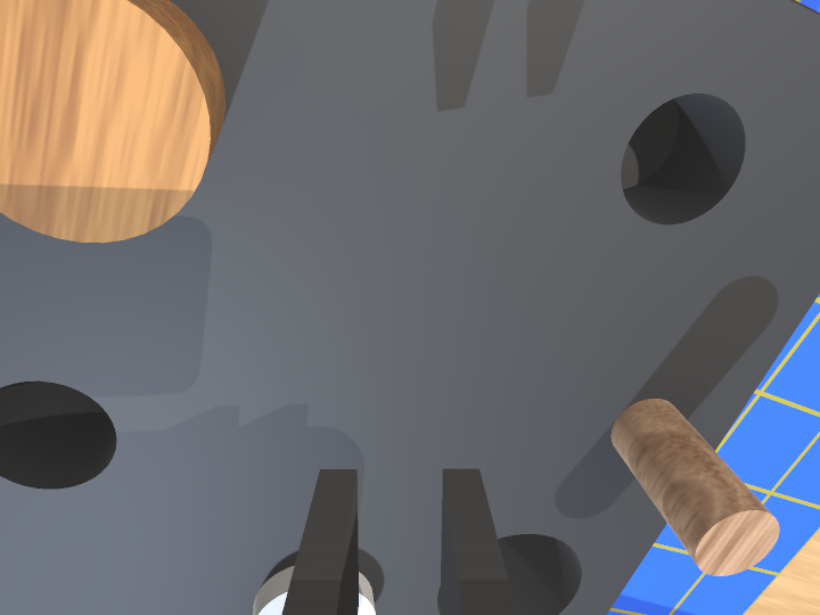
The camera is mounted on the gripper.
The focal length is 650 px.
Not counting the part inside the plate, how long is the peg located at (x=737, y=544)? 4.1 centimetres
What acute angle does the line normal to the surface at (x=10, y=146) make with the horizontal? 90°
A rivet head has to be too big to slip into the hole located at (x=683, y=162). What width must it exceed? 2.9 centimetres
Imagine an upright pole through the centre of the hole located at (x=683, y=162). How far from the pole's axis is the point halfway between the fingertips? 8.0 centimetres
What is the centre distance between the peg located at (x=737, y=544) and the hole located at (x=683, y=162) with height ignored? 7.3 centimetres
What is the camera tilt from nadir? 29°
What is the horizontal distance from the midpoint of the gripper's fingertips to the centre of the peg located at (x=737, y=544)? 8.7 centimetres
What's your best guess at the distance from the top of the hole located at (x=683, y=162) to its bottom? 2.8 centimetres
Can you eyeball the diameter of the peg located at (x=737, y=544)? 1.9 centimetres
